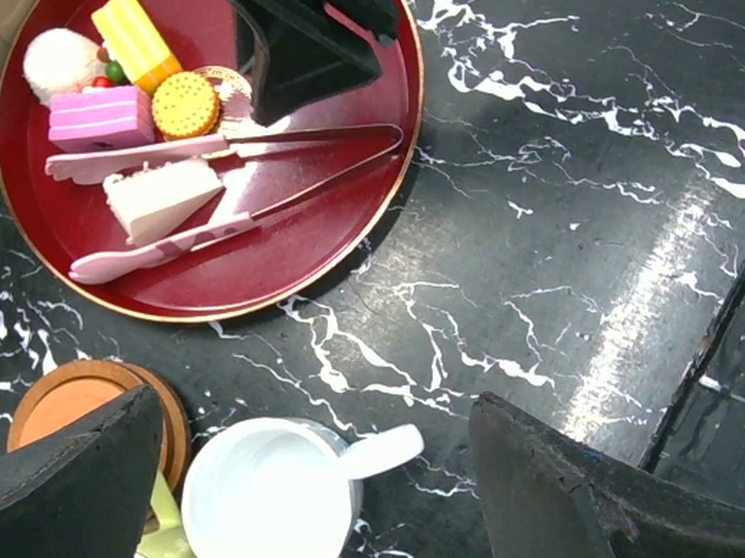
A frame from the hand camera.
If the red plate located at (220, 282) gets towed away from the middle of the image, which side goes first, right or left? Left.
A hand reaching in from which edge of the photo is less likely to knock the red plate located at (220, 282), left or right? Right.
